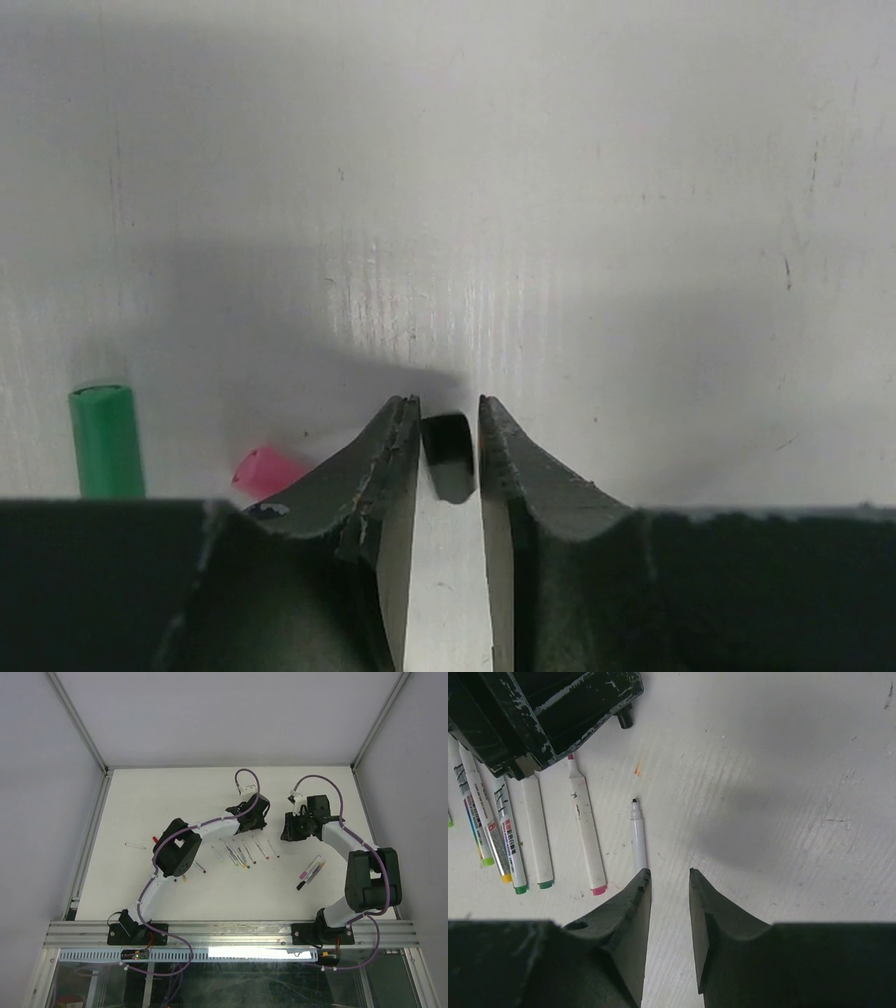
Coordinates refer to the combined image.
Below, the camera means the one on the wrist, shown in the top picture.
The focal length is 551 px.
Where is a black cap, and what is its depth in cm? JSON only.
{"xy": [449, 454], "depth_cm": 13.9}
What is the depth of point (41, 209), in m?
0.11
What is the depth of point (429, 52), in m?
0.14
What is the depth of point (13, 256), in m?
0.11
